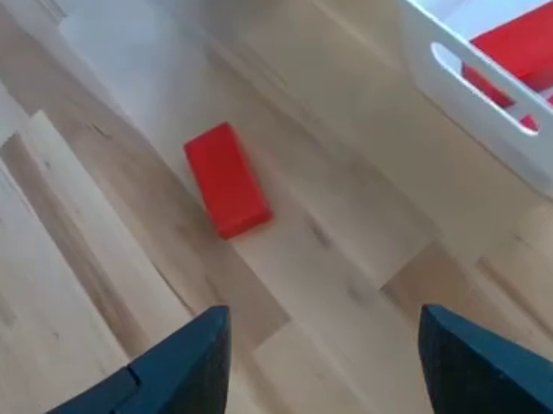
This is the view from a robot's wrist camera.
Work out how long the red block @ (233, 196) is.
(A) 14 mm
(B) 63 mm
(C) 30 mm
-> B
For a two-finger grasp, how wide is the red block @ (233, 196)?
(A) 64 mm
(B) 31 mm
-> B
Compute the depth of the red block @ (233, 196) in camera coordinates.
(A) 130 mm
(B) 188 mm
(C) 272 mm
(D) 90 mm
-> C
